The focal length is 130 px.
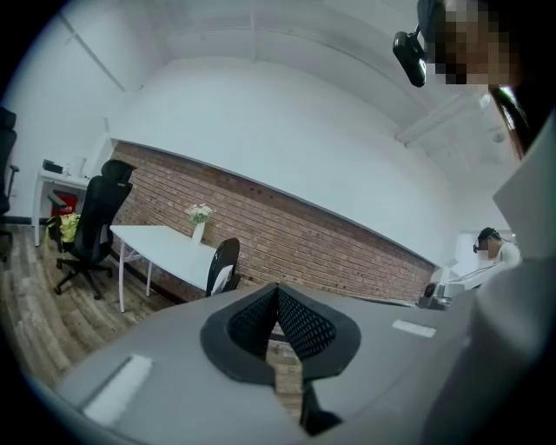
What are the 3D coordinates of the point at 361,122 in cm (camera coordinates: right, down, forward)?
(96.1, -113.6, 115.4)

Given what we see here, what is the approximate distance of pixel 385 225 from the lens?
113.5cm

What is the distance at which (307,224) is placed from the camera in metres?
1.186

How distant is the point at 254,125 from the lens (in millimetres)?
1019

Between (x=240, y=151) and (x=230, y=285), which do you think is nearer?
(x=230, y=285)

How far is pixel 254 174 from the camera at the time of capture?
101.2 centimetres

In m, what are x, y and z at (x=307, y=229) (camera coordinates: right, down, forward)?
(0.261, 0.082, 1.184)

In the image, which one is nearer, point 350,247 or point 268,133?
point 268,133

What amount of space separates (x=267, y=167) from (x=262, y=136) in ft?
0.974

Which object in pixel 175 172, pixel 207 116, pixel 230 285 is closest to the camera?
pixel 230 285

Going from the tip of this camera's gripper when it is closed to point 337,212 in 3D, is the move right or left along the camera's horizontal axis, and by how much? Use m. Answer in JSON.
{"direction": "right", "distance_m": 0.502}

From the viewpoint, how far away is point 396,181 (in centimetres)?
117.7

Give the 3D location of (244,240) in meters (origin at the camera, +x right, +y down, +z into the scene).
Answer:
(-0.300, 0.178, 1.119)

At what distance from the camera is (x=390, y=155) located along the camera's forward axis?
118.4cm

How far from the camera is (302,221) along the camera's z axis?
3.882 ft

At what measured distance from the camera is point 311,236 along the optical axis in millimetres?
1185

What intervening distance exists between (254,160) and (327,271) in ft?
3.984

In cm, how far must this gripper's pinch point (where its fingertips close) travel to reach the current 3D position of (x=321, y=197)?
104.9

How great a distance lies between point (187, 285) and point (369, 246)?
6.297 ft

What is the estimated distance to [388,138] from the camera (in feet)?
3.926

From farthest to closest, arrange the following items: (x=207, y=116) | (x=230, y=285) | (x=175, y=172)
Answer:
(x=175, y=172)
(x=207, y=116)
(x=230, y=285)

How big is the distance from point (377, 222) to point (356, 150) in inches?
29.51

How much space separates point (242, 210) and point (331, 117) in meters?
1.312

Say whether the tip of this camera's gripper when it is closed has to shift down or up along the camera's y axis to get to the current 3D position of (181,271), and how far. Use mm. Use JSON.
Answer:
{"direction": "down", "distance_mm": 200}

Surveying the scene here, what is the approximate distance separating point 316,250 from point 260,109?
145.1cm

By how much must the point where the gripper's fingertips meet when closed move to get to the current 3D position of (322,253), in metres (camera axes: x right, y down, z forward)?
(0.410, 0.263, 1.079)
